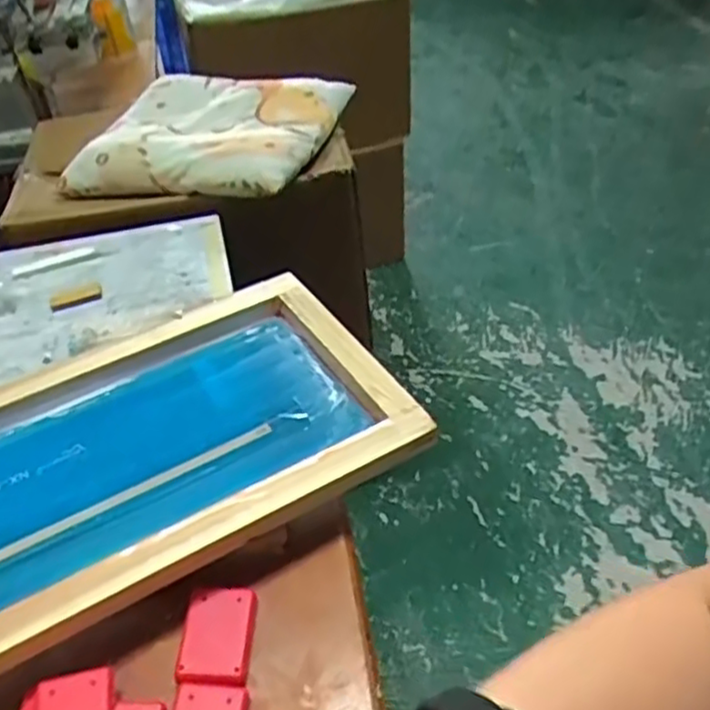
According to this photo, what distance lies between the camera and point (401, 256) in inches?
79.43

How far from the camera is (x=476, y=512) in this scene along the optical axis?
156.0 cm

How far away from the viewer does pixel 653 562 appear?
1.461m

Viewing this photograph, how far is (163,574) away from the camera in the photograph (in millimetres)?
595

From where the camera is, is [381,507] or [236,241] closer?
[236,241]

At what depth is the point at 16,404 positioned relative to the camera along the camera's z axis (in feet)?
2.483

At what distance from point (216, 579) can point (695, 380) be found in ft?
4.915

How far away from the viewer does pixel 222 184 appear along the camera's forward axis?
1001 mm

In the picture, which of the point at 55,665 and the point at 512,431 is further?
the point at 512,431

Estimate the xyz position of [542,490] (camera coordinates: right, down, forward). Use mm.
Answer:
(410, 295, 1574)

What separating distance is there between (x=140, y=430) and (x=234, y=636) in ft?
0.793

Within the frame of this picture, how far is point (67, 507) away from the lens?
0.680 metres

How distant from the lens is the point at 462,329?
1.947 m

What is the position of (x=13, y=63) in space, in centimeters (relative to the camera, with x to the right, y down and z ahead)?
(-61.4, -52.4, 129.6)

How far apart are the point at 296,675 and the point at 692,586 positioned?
0.367 m

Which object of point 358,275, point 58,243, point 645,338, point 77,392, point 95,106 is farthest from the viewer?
point 645,338

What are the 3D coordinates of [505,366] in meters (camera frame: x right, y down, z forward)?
(0.387, 0.029, 1.855)

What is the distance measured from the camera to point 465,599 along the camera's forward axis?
1.407 meters

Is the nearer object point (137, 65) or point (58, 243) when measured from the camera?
point (58, 243)

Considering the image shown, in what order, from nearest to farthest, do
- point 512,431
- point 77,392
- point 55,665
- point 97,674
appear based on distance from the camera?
point 97,674, point 55,665, point 77,392, point 512,431

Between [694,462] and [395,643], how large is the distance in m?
0.790

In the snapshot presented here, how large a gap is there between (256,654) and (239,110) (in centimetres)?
85.4
